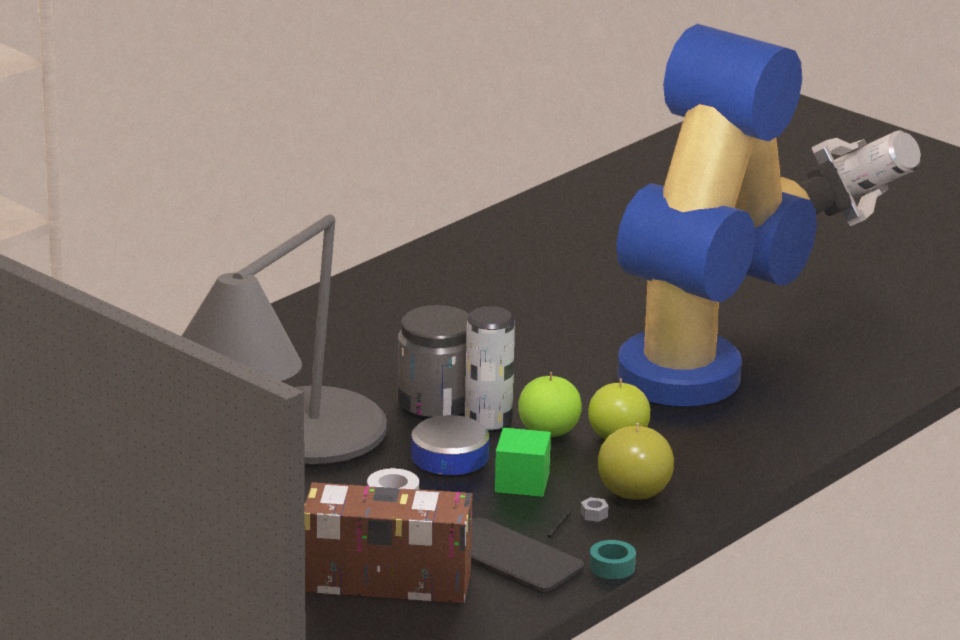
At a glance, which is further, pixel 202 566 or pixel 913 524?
pixel 913 524

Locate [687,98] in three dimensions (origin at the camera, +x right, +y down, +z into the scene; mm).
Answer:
(232, -248, 3536)

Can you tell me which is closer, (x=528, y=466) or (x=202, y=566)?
(x=202, y=566)

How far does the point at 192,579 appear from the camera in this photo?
289.7 centimetres

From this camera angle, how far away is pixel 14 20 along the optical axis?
7238 millimetres

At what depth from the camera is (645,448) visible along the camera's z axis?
3357mm

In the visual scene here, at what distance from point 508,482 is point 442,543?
0.792ft

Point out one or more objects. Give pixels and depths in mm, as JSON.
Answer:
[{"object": "can", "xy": [879, 162], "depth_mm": 3850}]

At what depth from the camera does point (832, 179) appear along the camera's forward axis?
12.574 ft

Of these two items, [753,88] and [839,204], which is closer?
[753,88]

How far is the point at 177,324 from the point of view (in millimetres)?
5858

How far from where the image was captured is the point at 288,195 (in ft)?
20.97

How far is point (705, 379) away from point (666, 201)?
0.21m

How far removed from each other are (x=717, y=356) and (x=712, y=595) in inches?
57.53

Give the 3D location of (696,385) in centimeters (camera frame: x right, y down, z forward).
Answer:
(24.5, 7.4, 357.4)

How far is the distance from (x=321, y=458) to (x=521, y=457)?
22.6cm

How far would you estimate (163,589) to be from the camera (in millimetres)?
2933

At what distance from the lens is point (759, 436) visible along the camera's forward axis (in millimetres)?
3530
